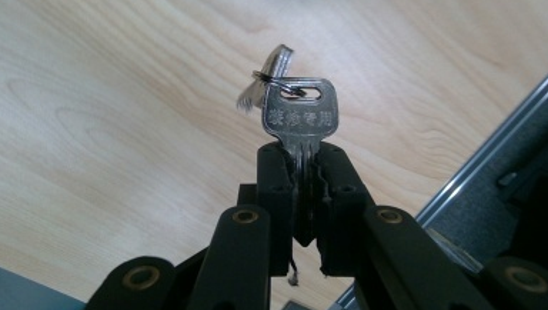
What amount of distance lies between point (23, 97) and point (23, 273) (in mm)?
132

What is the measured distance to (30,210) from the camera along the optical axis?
214 mm

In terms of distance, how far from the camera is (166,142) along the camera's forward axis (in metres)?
0.21

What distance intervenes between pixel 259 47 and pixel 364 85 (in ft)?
0.27

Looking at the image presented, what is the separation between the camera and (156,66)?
19.8 centimetres

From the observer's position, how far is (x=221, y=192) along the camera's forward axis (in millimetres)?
234

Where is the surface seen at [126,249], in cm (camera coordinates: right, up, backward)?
(-11.2, -7.2, -23.6)

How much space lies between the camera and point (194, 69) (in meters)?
0.20

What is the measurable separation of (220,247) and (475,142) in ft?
0.88

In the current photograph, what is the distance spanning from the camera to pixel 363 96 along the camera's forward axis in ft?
0.75

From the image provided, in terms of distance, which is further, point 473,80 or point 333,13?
point 473,80

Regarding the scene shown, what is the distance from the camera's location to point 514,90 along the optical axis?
248 mm

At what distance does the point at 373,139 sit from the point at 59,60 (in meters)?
0.22

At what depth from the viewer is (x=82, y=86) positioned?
0.638 feet

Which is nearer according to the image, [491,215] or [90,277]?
[90,277]

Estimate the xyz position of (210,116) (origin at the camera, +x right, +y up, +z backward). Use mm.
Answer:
(-44, 27, -214)

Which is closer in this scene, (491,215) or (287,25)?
(287,25)
